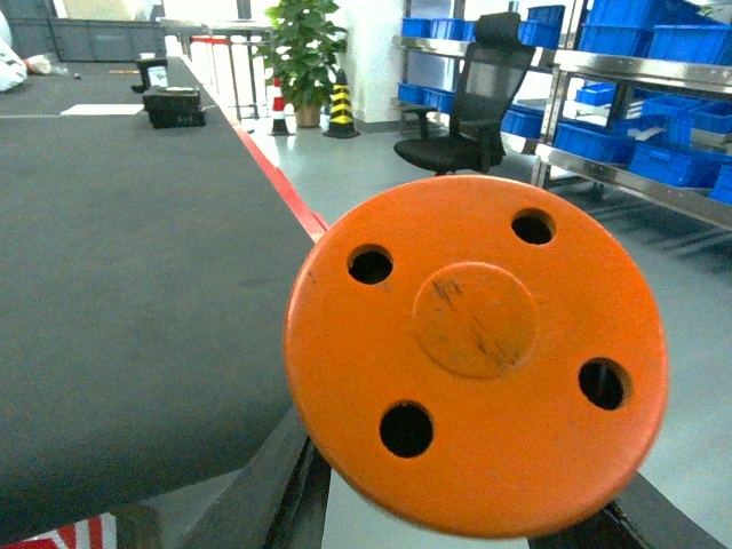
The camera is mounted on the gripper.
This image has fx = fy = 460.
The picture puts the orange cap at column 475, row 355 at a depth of 3 inches.
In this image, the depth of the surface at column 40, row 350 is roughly 17 inches.
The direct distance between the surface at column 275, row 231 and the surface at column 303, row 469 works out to 26 inches.
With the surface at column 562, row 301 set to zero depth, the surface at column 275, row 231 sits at 25 inches.
